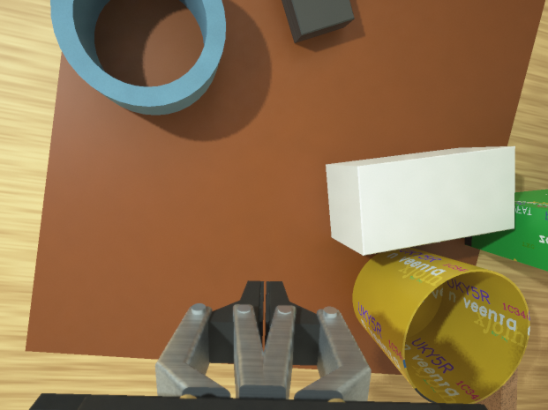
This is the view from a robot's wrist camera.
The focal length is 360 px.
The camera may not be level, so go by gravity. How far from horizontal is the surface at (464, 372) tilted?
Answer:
86°
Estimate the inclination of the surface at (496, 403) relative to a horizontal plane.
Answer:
90°
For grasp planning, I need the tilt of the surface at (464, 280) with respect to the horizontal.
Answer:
86°
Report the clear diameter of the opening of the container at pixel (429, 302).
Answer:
9.8 centimetres
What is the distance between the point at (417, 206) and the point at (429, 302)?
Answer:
12.5 centimetres
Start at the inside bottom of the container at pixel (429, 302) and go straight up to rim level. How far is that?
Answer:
8.2 centimetres
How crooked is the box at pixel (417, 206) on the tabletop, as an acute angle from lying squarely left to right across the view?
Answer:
6°
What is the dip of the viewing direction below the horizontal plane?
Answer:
75°
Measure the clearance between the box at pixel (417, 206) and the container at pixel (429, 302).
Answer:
1.4 centimetres
